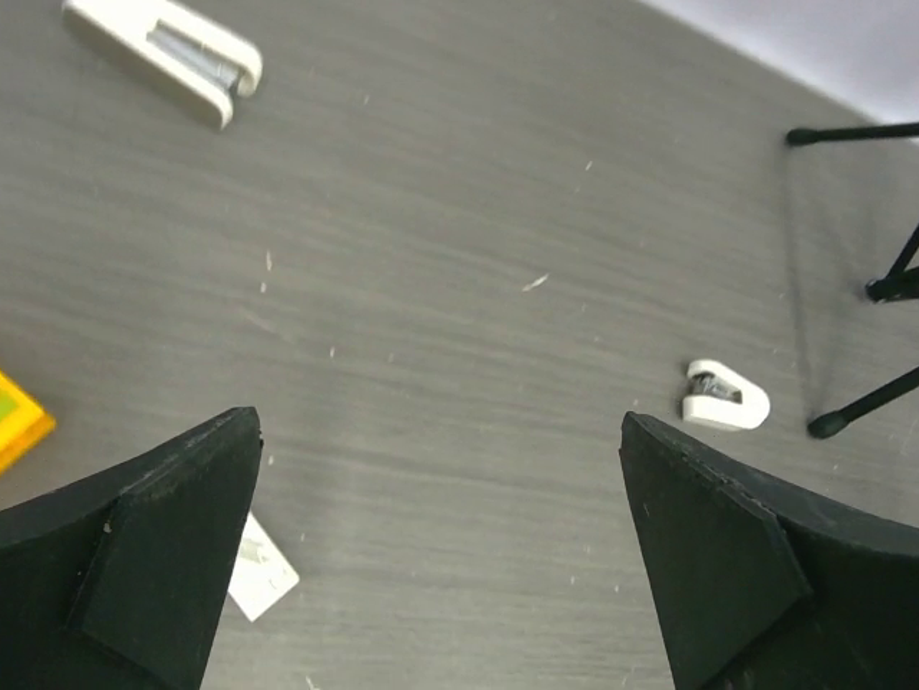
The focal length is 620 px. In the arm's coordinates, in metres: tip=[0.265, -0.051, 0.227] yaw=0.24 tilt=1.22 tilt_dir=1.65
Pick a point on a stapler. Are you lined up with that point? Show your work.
Stapler: pixel (725, 403)
Where the gripper would land if lowered vertically: (288, 494)
Offset right in the picture ≈ 0.305 m
Offset up in the picture ≈ 0.070 m
Picture right, in the arm's axes = (cos(yaw), sin(yaw)) = (cos(0.24), sin(0.24)) = (0.971, 0.238)
Picture up, in the arm's axes = (-sin(yaw), cos(yaw)) = (-0.238, 0.971)
Move = offset right × picture right + offset up × picture up = 0.305 × (0.971, 0.238) + 0.070 × (-0.238, 0.971) = (0.279, 0.141) m
Target = tip + move = (0.265, -0.051) + (0.279, 0.141) = (0.544, 0.090) m
Length of the move = √(0.279² + 0.141²) = 0.313 m
Lined up (within 0.02 m)? 0.313 ≥ 0.02, so no
